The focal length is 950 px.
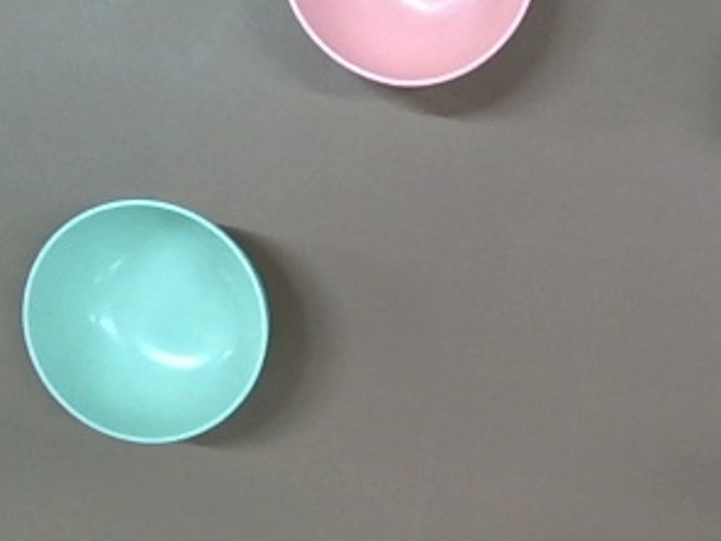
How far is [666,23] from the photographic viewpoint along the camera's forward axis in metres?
0.525

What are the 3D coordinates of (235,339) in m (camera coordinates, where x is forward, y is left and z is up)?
(0.579, 0.072, -0.042)

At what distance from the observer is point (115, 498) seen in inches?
24.01

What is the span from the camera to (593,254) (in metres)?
0.543

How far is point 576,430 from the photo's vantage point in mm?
552

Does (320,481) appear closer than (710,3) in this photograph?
No

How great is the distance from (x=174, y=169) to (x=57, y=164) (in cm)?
7.0

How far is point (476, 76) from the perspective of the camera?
54.8 centimetres

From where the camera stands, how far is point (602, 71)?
1.752 ft

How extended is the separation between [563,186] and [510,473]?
6.93 inches

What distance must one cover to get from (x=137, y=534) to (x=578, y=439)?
0.280 m

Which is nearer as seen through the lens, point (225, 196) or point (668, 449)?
point (668, 449)

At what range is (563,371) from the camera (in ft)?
1.808

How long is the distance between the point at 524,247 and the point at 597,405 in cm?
10.5

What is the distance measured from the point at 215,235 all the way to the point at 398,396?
0.462ft

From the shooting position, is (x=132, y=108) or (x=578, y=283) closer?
(x=578, y=283)

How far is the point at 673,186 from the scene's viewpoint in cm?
53.1

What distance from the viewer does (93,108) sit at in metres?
0.592

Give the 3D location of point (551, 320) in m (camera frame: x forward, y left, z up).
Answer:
(0.550, -0.114, -0.029)

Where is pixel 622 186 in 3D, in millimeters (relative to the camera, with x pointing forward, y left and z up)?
(537, -152, 49)

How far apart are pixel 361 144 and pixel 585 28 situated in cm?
14.6
